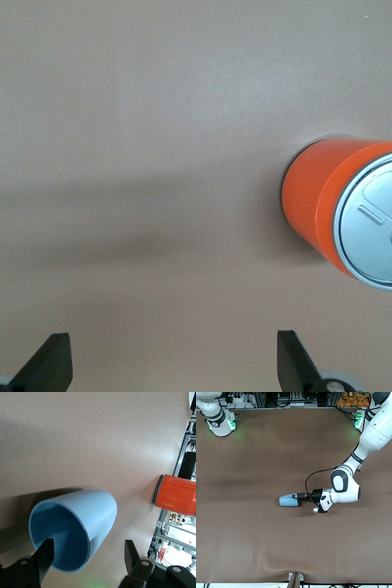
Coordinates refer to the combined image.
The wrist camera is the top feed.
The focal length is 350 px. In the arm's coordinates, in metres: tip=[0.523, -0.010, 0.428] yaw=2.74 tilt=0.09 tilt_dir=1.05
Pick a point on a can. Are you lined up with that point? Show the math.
Can: pixel (377, 216)
Where the gripper would land: (191, 190)
Gap right in the image ~ 0.211 m
Gap up in the image ~ 0.000 m
Image right, in the arm's axes = (cos(yaw), sin(yaw)) = (cos(2.74), sin(2.74)) = (-0.920, 0.391)
Image up, in the arm's axes = (-sin(yaw), cos(yaw)) = (-0.391, -0.920)
Move = gap right * image right + gap up * image up = 0.211 * (-0.920, 0.391) + 0.000 * (-0.391, -0.920) = (-0.194, 0.083) m
New position = tip + move = (0.523, -0.010) + (-0.194, 0.083) = (0.329, 0.073) m
Distance to move = sqrt((-0.194)**2 + 0.083**2) = 0.211 m
Lined up (within 0.02 m)? 0.211 >= 0.02, so no
